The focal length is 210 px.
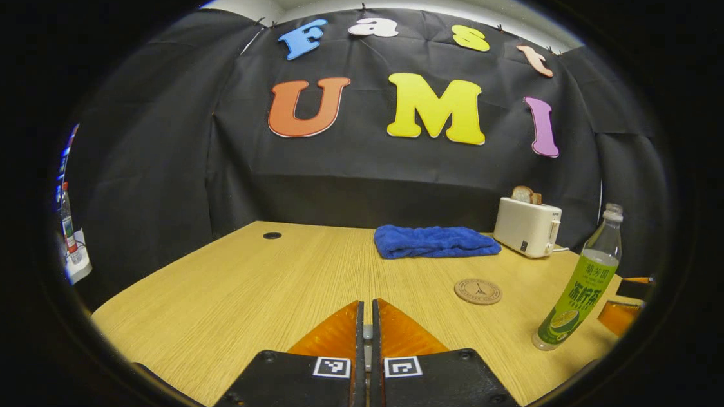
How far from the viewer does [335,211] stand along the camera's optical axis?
63.4 cm

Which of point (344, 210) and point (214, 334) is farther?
point (344, 210)

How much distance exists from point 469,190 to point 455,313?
473 millimetres

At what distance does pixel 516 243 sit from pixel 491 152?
34.4cm

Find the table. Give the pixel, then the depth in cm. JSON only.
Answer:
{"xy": [237, 292], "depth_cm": 23.6}

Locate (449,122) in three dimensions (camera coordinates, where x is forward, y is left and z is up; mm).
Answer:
(582, -280, 305)

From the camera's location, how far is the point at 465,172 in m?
0.584

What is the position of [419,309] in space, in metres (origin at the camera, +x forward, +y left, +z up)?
(0.236, -0.077, -0.161)

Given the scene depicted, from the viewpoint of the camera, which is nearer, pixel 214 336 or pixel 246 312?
pixel 214 336

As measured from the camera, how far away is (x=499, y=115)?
555 mm

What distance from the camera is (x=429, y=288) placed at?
29.1cm

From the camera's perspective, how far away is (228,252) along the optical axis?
372mm

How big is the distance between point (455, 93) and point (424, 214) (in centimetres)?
50.2

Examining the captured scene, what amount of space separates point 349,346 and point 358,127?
25.07 inches

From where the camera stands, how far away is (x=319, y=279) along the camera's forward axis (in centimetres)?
31.3

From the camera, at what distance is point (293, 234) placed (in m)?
0.545

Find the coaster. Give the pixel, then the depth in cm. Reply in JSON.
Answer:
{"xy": [478, 291], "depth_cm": 26.3}

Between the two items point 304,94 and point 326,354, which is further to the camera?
point 304,94

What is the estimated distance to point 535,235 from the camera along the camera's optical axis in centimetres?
36.3
